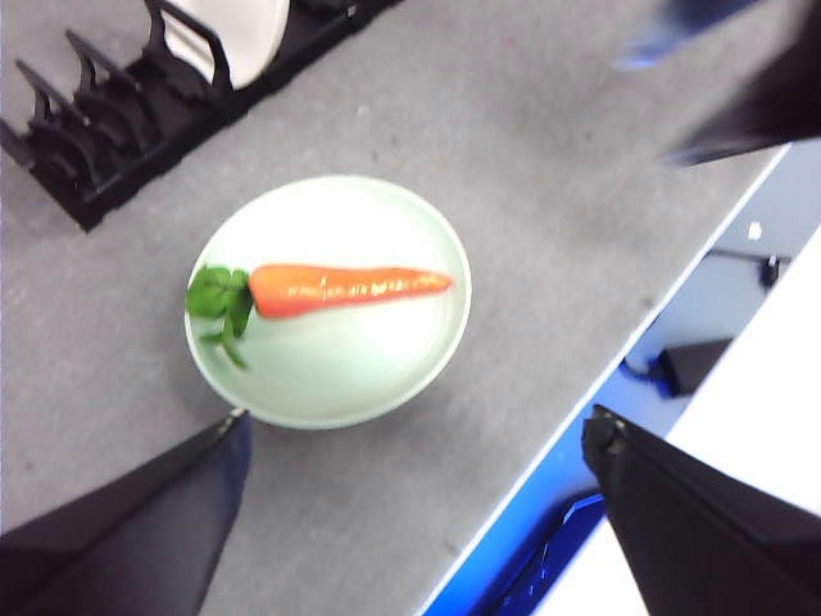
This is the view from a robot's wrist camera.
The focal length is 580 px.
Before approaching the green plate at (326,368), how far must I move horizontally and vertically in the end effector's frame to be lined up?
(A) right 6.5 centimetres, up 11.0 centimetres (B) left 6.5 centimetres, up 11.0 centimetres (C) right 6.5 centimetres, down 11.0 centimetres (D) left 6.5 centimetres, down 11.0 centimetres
D

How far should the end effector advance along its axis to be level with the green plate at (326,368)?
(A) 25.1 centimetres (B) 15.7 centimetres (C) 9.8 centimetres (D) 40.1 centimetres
A

